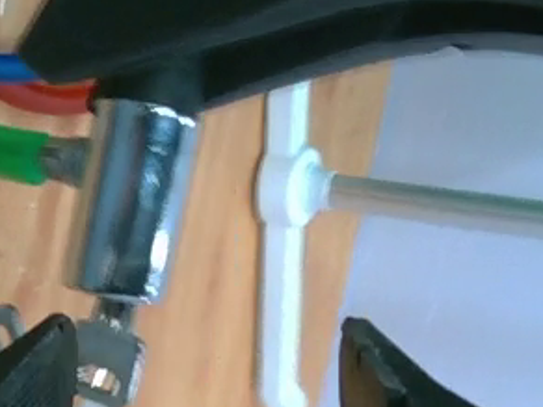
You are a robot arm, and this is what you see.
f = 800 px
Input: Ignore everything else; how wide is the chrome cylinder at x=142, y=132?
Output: 2.1 centimeters.
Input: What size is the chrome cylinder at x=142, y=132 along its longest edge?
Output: 3.9 centimeters.
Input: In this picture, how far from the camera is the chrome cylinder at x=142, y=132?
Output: 15.7 centimeters.
